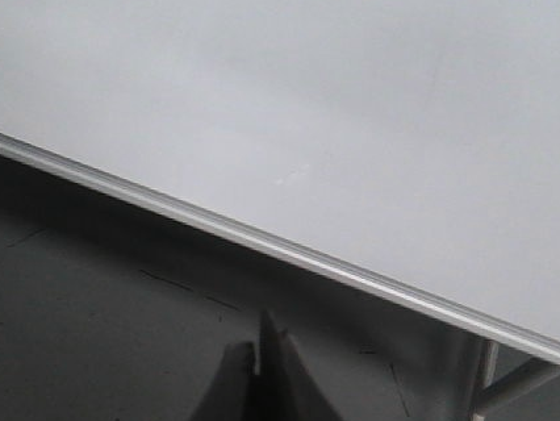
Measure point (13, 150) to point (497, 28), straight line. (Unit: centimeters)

Approximately 35.6 cm

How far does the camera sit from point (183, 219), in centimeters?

Approximately 48.4 cm

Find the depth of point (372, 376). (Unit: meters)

Approximately 1.140 m

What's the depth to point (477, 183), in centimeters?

Approximately 42.2 cm

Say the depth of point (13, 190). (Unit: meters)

Approximately 1.246 m

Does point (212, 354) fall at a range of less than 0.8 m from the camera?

Nope

